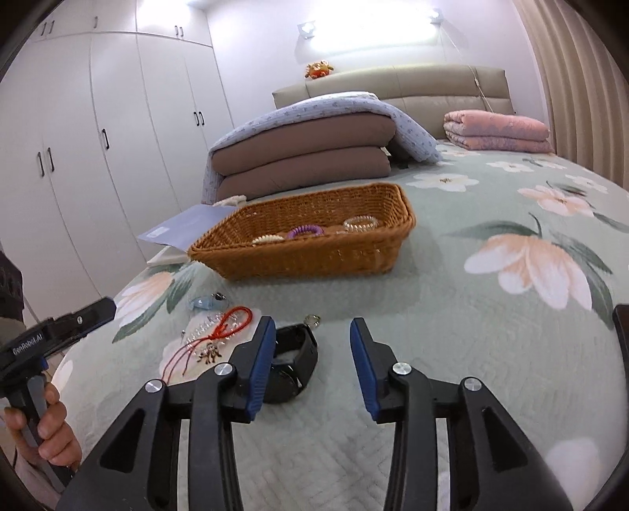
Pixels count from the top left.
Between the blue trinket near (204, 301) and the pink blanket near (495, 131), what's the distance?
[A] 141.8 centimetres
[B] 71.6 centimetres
[A]
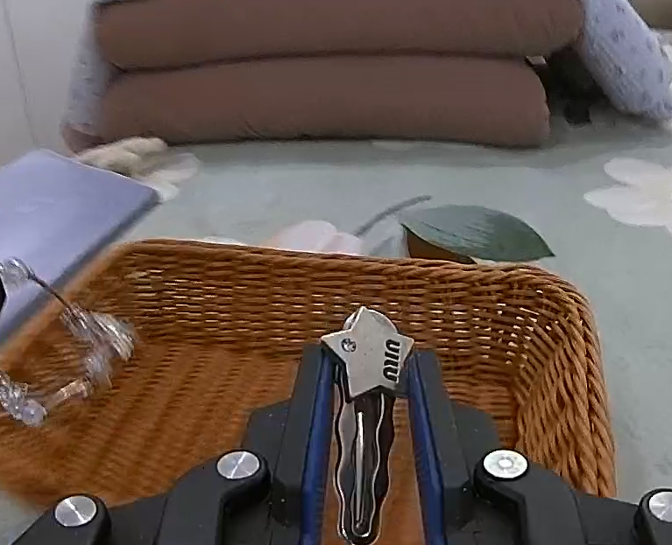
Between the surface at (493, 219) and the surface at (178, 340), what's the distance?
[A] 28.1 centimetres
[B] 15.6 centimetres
[A]
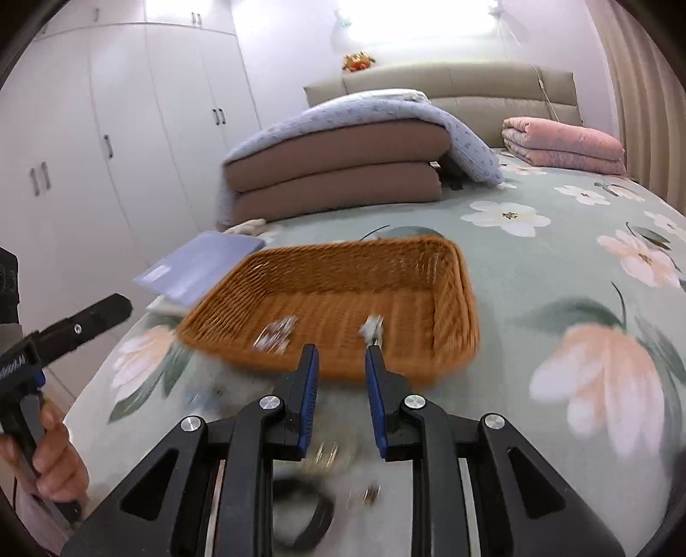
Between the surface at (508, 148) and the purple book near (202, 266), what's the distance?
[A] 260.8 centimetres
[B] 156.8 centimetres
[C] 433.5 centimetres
[B]
